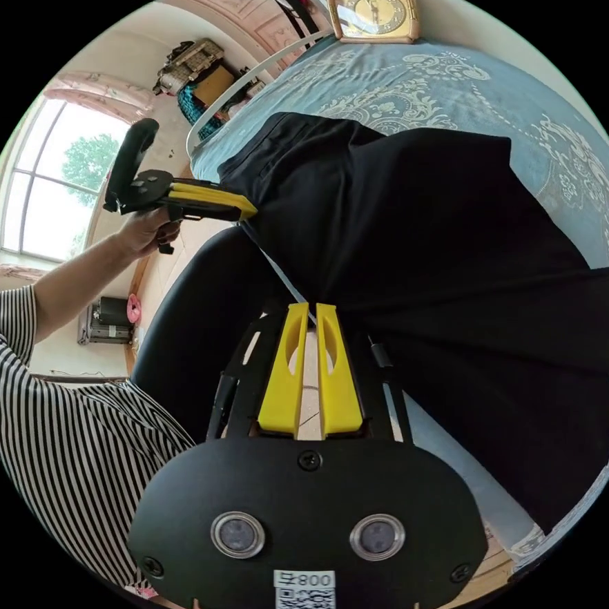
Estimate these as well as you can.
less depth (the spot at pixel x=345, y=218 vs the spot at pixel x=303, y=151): spot at pixel x=345, y=218
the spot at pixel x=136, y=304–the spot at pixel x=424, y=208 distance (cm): 348.6
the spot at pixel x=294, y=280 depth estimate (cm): 21.9
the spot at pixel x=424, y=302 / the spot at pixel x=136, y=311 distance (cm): 343.6
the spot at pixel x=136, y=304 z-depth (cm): 234.7
